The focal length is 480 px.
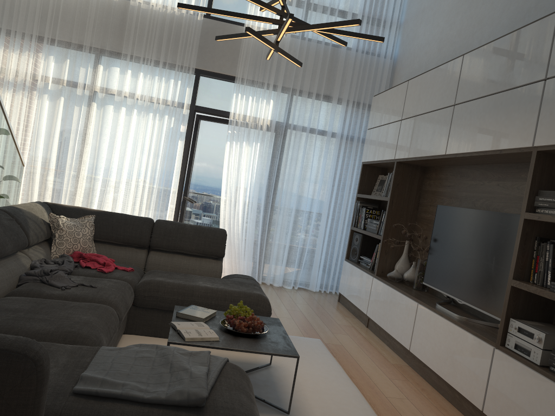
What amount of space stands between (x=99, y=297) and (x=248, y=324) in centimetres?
88

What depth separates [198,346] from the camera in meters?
2.48

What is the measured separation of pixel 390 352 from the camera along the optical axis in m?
4.08

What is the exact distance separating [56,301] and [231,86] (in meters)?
4.06

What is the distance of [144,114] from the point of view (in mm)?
5606

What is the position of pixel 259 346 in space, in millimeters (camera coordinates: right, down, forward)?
(-96, 755, 2622)

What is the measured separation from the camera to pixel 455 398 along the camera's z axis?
10.3 ft

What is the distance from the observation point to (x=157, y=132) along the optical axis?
5631mm

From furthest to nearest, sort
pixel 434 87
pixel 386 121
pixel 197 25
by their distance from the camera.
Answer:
pixel 197 25
pixel 386 121
pixel 434 87

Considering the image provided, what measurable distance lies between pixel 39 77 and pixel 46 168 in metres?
1.01

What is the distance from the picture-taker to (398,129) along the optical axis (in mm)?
4751

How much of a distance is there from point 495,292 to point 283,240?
10.1 ft

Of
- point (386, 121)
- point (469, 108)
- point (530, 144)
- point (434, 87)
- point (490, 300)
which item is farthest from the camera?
point (386, 121)

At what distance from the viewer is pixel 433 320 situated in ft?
11.5

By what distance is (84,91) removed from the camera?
5597 millimetres

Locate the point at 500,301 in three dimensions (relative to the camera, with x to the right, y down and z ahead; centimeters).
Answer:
(145, 61, 312)

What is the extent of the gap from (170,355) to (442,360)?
83.7 inches

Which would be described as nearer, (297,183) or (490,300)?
(490,300)

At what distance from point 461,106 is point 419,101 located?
0.79 meters

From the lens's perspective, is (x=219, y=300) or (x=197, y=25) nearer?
(x=219, y=300)

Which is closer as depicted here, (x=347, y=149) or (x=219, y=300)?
(x=219, y=300)

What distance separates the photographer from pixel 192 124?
593cm

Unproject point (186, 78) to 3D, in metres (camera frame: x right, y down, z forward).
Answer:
(-1.08, -1.53, 5.68)
